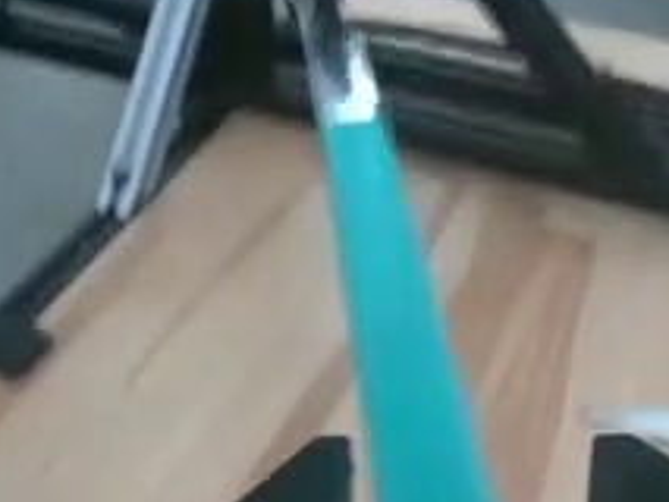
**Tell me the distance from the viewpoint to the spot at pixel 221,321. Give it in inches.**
Around 17.6in.

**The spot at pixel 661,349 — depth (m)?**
Maybe 0.433m.

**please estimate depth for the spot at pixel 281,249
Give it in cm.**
Approximately 48.5cm.

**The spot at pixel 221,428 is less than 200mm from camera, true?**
No.

